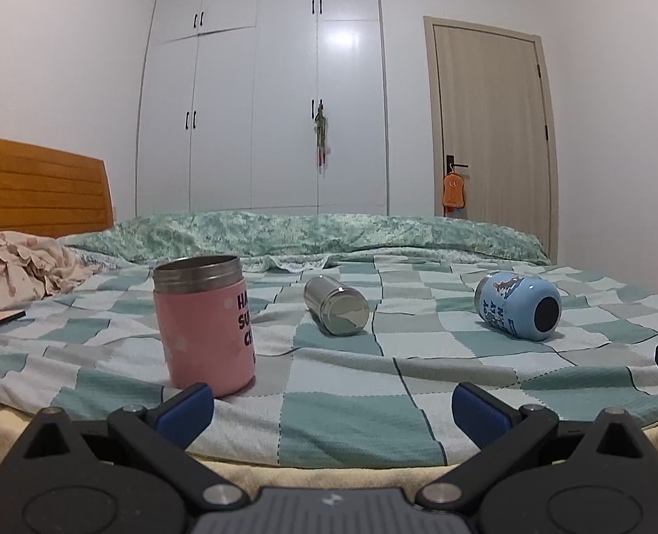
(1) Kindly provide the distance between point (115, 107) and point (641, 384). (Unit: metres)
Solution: 2.704 metres
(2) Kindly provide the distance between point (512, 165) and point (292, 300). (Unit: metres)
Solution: 2.171 metres
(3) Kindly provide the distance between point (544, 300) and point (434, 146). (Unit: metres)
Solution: 2.062 metres
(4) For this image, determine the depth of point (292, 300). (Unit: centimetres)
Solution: 67.3 centimetres
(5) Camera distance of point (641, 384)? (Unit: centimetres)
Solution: 23.2 centimetres
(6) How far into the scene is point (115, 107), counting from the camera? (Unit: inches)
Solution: 79.1 inches
